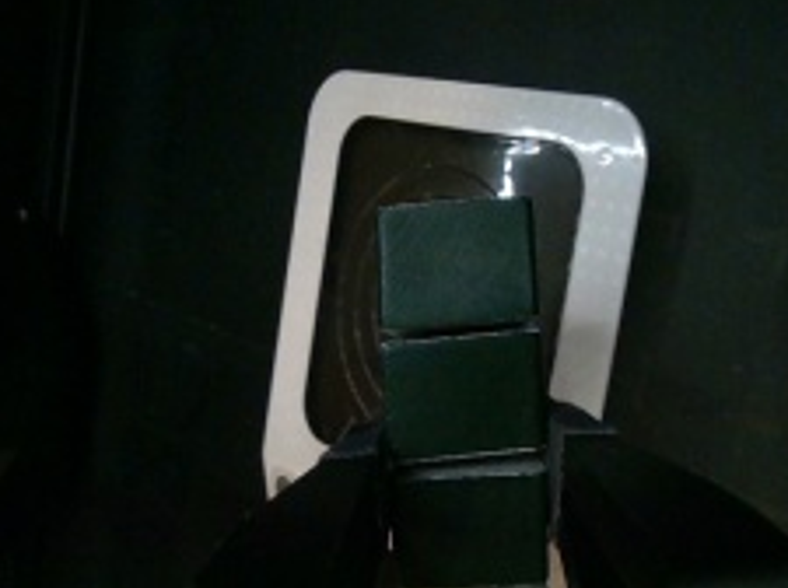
Before I go further, how long is the sushi roll (mm)? Leave out the unit. 35
Which one is more distant from the lens: the sushi roll or the stove? stove
